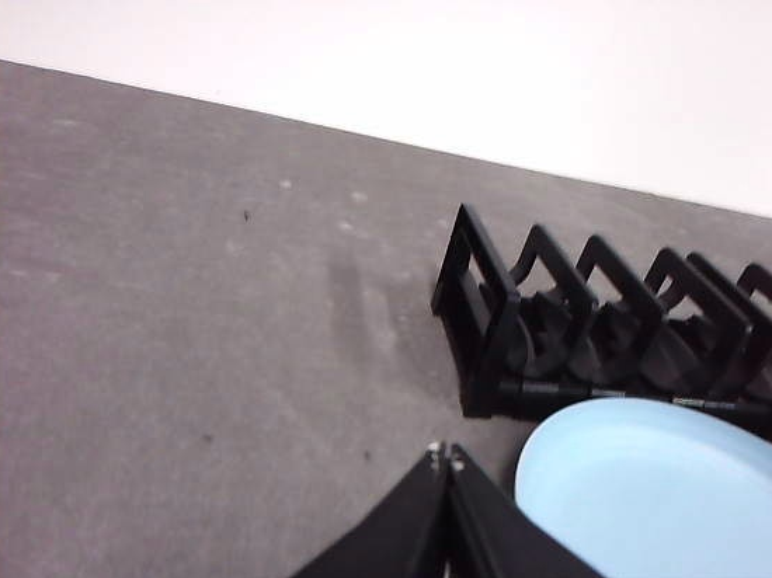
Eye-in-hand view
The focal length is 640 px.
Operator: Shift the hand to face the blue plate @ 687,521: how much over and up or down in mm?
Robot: right by 125 millimetres and down by 134 millimetres
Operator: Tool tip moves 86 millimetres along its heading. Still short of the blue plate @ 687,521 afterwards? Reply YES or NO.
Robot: YES
